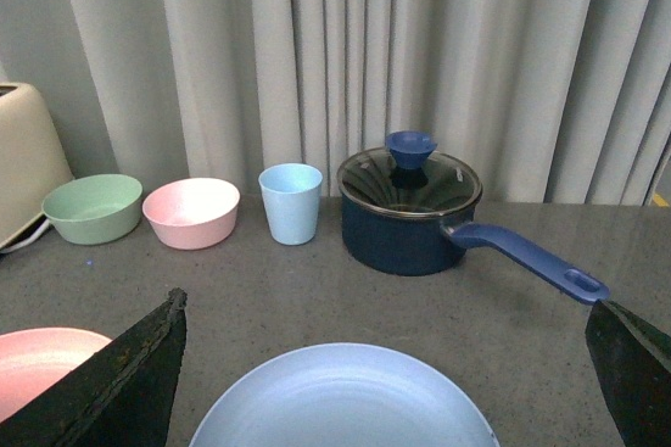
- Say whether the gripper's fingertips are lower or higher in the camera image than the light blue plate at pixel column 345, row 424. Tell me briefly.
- In the camera image, the gripper's fingertips appear higher than the light blue plate at pixel column 345, row 424.
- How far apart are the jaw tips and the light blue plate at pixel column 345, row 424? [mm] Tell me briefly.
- Something like 320 millimeters.
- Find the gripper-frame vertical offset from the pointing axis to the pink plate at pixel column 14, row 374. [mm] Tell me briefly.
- Around 262 millimeters down, I think.
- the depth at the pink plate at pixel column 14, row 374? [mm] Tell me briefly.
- About 411 millimeters from the camera.
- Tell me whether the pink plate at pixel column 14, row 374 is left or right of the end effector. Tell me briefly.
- Left, I think.
